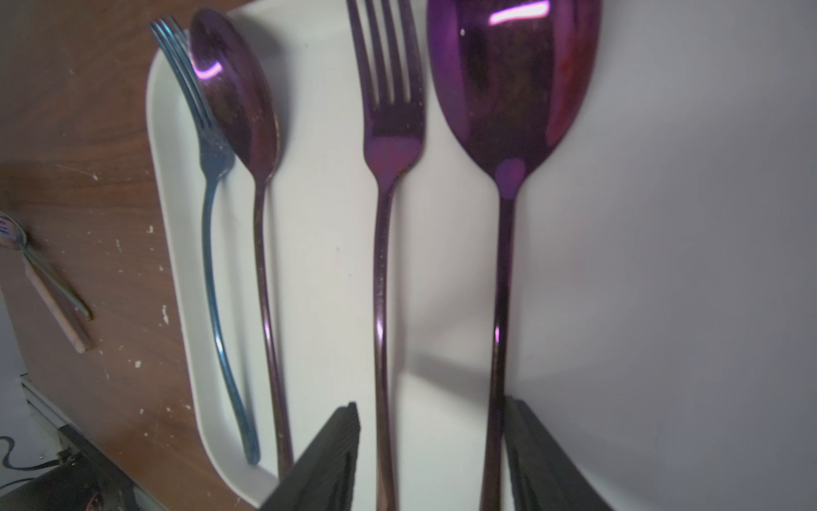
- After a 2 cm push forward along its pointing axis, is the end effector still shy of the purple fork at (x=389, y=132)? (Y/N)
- Y
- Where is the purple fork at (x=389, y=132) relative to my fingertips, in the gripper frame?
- left 0.9 cm / up 8.0 cm / forward 3.6 cm
